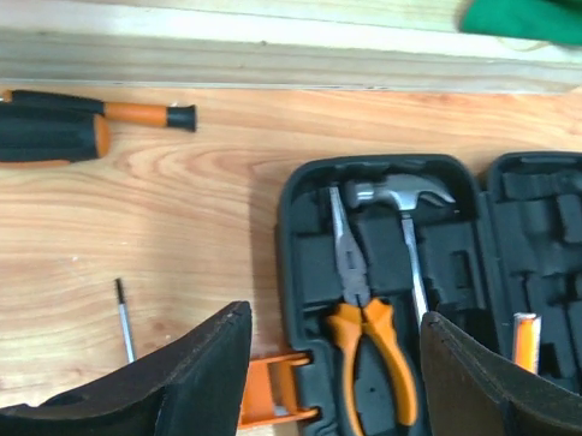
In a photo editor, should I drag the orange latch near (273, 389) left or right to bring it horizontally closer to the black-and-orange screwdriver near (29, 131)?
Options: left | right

left

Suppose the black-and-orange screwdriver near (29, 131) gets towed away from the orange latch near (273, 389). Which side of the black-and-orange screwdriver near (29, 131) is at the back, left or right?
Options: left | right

right

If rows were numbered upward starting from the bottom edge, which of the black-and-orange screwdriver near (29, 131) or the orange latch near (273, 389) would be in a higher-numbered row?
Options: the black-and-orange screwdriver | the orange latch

the black-and-orange screwdriver

